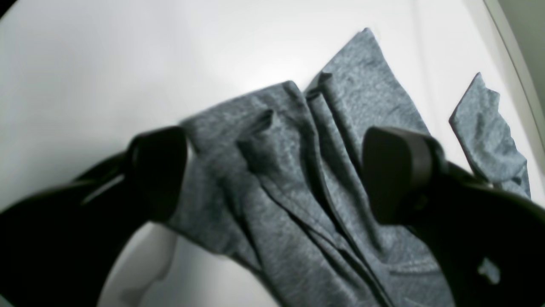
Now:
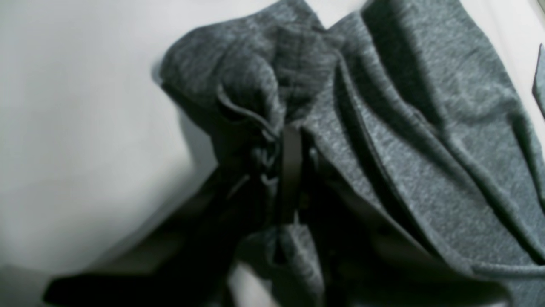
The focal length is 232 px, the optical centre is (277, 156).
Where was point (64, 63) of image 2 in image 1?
[69, 130]
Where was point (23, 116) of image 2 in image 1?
[38, 173]
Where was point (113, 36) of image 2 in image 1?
[108, 105]
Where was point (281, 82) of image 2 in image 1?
[241, 146]
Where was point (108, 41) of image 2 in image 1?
[105, 110]
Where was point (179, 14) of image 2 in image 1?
[162, 84]
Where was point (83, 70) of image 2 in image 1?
[85, 135]
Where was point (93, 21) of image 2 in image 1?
[92, 93]
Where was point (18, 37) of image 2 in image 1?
[30, 108]
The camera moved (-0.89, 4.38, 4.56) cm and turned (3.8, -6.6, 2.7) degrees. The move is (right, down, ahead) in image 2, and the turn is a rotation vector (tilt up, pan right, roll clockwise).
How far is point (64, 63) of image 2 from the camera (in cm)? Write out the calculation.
Same point in image 1: (69, 130)
Lens distortion: small
With the camera's turn undone = (69, 130) rotated by (-3.8, 6.6, -2.7) degrees = (113, 155)
Parallax in y = 155 - 63 = 92 px
Pixels from centre = 155 - 156 = -1 px
Depth = (focal length * move down - pixels from centre * move ahead) / parallax = (232 * 4.38 - (-1) * 4.56) / 92 = (1016.16 - (-4.56)) / 92 = 1020.72 / 92 = 11.1 cm
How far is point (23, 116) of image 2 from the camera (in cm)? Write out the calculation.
Same point in image 1: (38, 173)
Lens distortion: too large to triangulate
Estimated depth: about 10.1 cm
